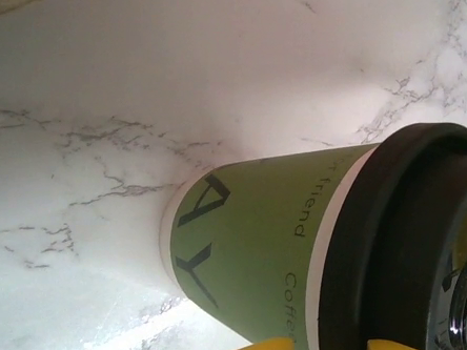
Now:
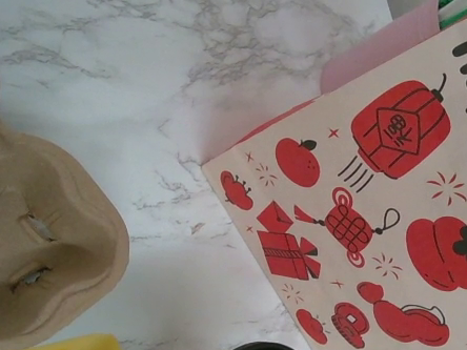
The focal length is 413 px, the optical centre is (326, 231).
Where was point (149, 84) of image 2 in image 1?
out of view
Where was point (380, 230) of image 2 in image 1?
out of view
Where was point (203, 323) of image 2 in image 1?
[262, 126]
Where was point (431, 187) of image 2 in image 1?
out of view
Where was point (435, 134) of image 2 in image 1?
out of view
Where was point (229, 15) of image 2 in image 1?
out of view
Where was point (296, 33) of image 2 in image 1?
out of view
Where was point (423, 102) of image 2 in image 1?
out of view
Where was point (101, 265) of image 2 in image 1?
out of view
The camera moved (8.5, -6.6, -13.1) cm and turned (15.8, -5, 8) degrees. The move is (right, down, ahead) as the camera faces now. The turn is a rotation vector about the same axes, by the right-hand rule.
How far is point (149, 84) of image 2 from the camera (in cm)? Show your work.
In image 1: out of view, so can't triangulate
Depth by eye ≈ 33.7 cm
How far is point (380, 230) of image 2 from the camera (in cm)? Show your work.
In image 1: out of view, so can't triangulate
Depth by eye ≈ 27.8 cm
